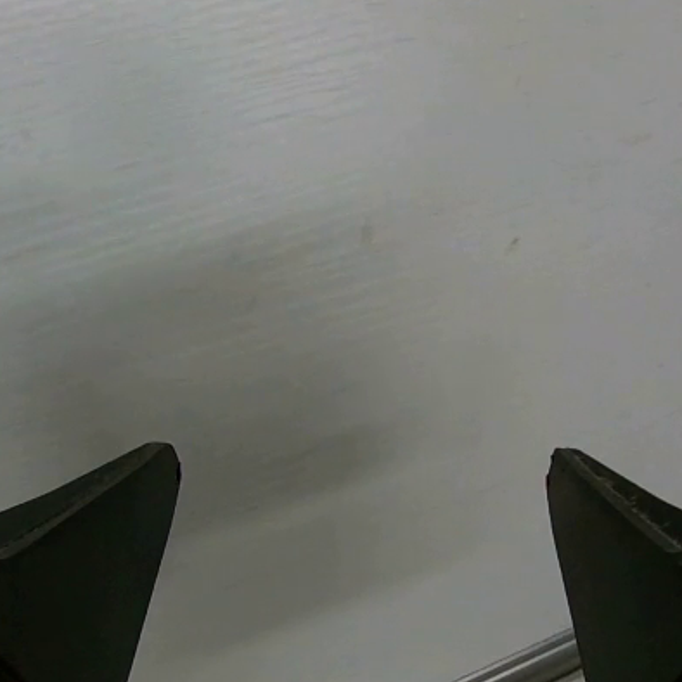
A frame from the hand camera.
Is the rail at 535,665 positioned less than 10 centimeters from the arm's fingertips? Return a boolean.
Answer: False
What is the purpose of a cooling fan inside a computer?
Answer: A cooling fan moves air to carry heat away from the computer's components.
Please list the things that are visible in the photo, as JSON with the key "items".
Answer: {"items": ["pale surface", "left gripper finger", "right gripper finger", "shiny metallic strip"]}
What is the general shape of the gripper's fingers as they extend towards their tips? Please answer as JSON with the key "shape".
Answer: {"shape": "tapered"}
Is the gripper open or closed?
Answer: The gripper is open.
